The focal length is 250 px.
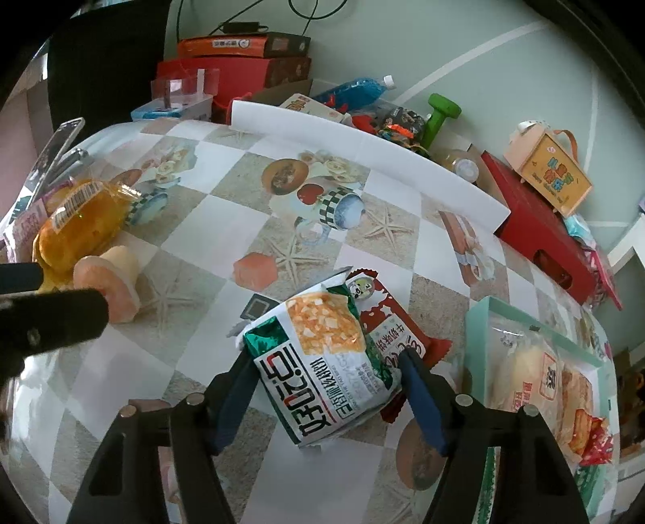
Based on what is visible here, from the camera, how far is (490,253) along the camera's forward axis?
23.3 centimetres

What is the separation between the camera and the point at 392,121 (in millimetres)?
417

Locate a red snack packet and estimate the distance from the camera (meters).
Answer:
[397, 331], 0.134 meters

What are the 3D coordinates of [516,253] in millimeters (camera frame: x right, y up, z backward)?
(250, 40, -256)

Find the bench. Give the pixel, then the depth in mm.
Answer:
(226, 242), 166 mm

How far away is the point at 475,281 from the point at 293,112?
0.932ft

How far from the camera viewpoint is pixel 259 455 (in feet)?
0.33

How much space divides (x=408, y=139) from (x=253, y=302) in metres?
0.44

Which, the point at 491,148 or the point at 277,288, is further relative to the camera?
the point at 491,148

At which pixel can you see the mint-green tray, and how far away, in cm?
(480,319), 15.7 cm

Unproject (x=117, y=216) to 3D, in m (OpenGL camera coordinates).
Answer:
(-0.158, 0.051, -0.133)

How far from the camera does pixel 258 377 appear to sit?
4.18 inches

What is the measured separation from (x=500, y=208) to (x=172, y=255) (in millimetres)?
370

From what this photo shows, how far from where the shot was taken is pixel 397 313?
0.461 feet

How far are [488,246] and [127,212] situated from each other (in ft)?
1.21

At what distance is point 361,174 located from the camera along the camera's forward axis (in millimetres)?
237

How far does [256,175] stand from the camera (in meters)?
0.21

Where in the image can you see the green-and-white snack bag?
(323,359)

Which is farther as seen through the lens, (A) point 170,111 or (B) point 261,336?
(A) point 170,111

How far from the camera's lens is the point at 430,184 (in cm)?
27.4
